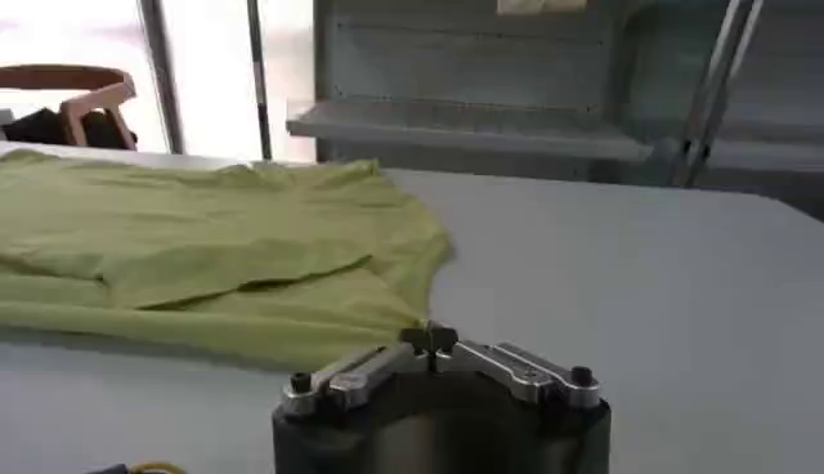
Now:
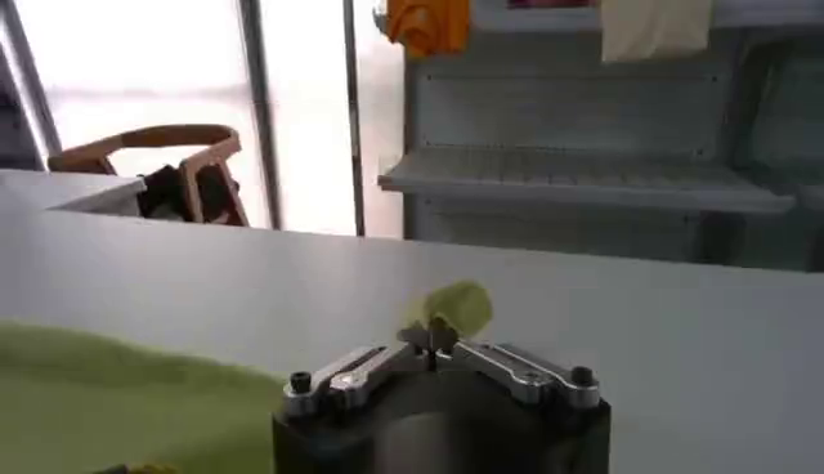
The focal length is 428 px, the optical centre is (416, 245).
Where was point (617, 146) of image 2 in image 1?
[518, 101]
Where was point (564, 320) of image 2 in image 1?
[438, 213]
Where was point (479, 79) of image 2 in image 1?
[390, 29]
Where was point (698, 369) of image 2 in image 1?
[538, 241]
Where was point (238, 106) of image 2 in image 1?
[130, 42]
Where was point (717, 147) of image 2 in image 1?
[602, 105]
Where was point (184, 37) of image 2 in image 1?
out of view
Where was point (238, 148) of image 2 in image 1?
[133, 93]
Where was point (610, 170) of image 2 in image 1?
[509, 121]
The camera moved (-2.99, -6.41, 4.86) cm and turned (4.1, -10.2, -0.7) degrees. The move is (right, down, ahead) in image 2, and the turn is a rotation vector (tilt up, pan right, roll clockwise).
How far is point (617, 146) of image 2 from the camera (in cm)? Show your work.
Match in image 1: (518, 101)
Lens distortion: small
Corrected for the turn = (518, 101) rotated by (-4.1, 10.2, 0.7) degrees = (601, 129)
Parallax in y = 129 - 146 = -17 px
Pixels from centre = 129 - 245 = -116 px
Depth = (focal length × move down - pixels from centre × move ahead) / parallax = (428 × (-6.41) - (-116) × 4.86) / (-17) = (-2743.48 - (-563.76)) / (-17) = -2179.72 / (-17) = 128.2 cm
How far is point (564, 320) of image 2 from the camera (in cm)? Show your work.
Match in image 1: (438, 213)
Lens distortion: small
Corrected for the turn = (438, 213) rotated by (-4.1, 10.2, 0.7) degrees = (516, 244)
Parallax in y = 244 - 320 = -76 px
Pixels from centre = 244 - 245 = -1 px
Depth = (focal length × move down - pixels from centre × move ahead) / parallax = (428 × (-6.41) - (-1) × 4.86) / (-76) = (-2743.48 - (-4.86)) / (-76) = -2738.62 / (-76) = 36.0 cm
